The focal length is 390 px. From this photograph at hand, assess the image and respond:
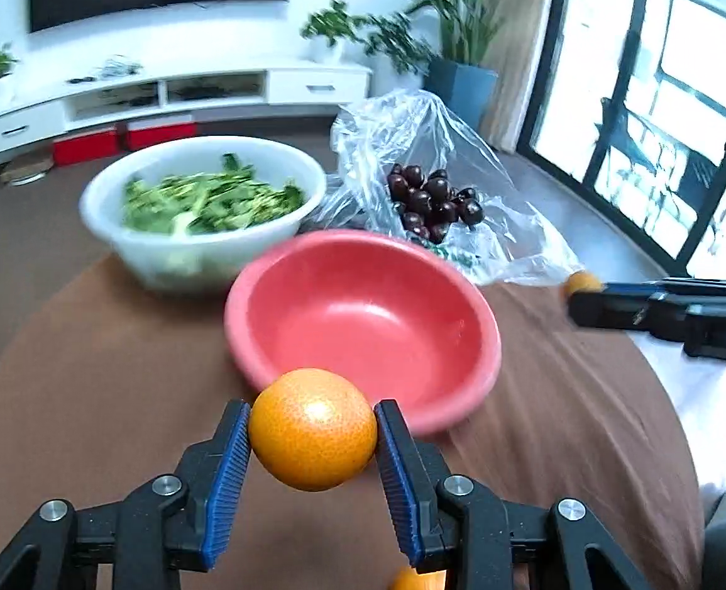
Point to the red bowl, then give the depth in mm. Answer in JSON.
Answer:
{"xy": [362, 322], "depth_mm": 336}

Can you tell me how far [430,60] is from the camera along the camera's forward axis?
1.91m

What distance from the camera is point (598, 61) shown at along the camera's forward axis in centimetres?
183.6

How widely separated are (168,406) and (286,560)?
136 mm

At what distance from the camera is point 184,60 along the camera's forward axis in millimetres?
1580

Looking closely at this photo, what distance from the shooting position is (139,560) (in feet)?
0.15

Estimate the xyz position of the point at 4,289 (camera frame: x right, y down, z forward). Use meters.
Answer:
(-1.137, -0.035, 0.846)

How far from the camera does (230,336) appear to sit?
0.23 meters

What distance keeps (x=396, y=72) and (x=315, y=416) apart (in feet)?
6.80

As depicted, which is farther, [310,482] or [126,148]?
[126,148]

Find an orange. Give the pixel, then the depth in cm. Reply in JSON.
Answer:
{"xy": [312, 436], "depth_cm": 9.8}

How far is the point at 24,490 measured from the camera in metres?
0.16

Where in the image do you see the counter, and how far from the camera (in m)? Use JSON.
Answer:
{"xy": [122, 387], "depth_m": 0.244}

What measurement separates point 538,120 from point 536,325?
2.53 m

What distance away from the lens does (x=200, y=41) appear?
1575 millimetres

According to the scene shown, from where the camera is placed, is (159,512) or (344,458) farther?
(344,458)

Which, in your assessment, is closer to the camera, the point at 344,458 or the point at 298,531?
the point at 344,458

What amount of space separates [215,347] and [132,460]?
0.11m

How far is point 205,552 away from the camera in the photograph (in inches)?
2.18

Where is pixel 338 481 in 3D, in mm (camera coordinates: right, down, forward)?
(-6, 54, 103)
